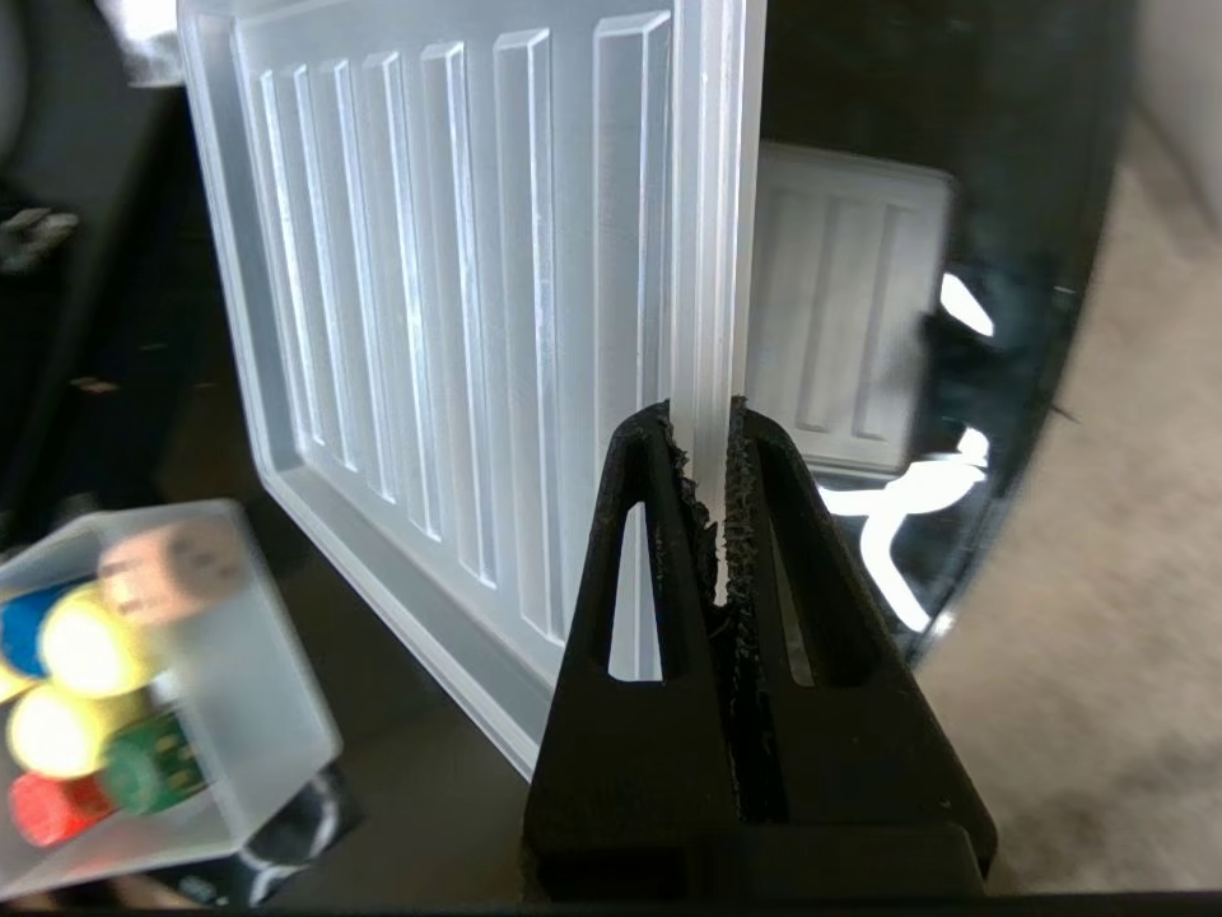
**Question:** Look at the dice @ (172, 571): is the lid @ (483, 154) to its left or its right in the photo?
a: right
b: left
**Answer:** a

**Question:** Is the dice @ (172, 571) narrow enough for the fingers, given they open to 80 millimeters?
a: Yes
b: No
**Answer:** a

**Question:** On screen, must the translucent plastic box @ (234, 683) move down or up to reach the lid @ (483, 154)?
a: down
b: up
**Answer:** b

